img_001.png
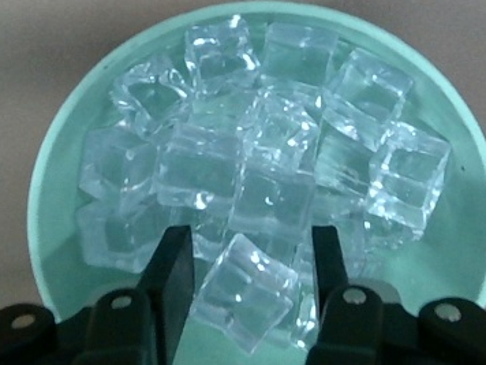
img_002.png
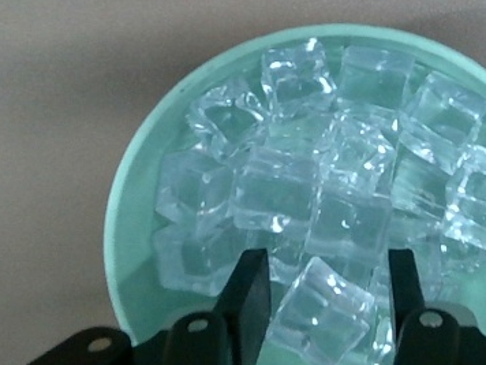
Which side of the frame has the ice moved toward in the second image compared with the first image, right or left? right
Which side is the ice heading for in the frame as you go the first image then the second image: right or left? right
